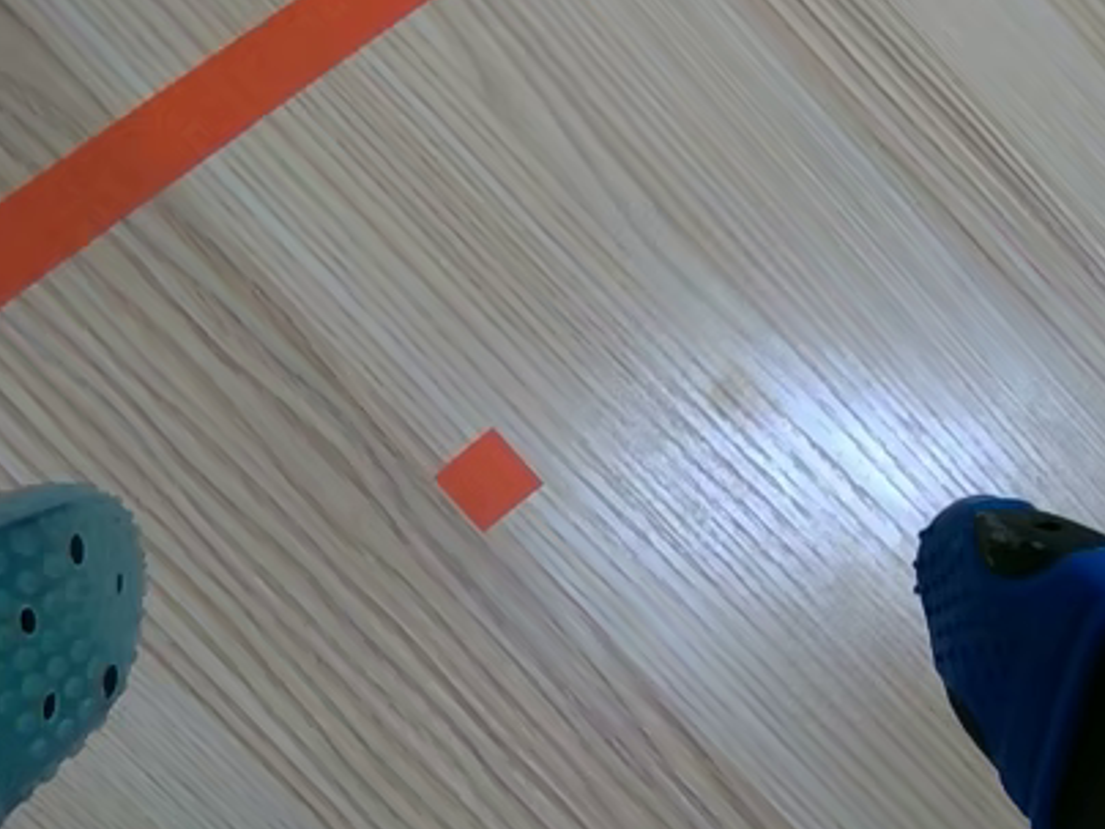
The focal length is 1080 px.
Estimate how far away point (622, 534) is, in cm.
27.7
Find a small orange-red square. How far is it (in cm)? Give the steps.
Position in the image: (488, 480)
Opposite edges: (459, 504), (517, 454)
Size in pixels = sqrt((517 - 459)**2 + (504 - 454)**2) = 77 px
True size ~ 1.9 cm
Distance from the camera = focal length * true size / size in pixels = 1080 * 1.9 / 77 = 26.6 cm
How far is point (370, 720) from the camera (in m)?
0.25
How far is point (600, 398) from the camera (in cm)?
28.1
